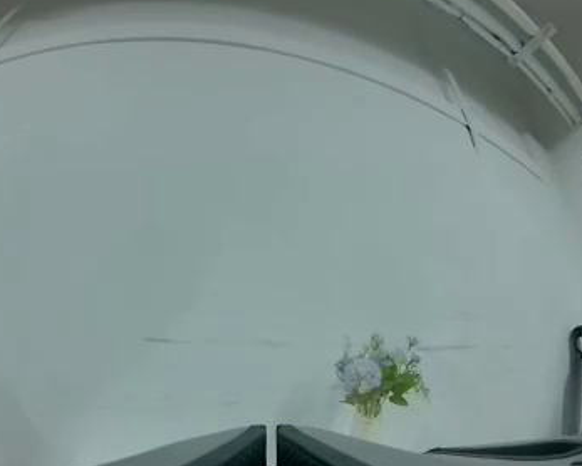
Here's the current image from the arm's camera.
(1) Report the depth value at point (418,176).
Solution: 92.1 centimeters.
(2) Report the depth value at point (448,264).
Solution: 80.8 centimeters.
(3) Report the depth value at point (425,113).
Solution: 113.8 centimeters.
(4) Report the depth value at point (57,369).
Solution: 37.2 centimeters.
